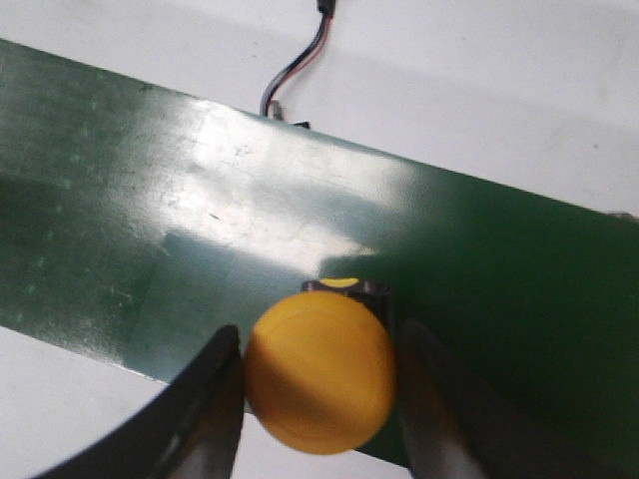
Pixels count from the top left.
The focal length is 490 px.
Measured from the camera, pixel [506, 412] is 7.6 cm away.
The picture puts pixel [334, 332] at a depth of 10.7 cm.
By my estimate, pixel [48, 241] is 26.2 cm from the camera.
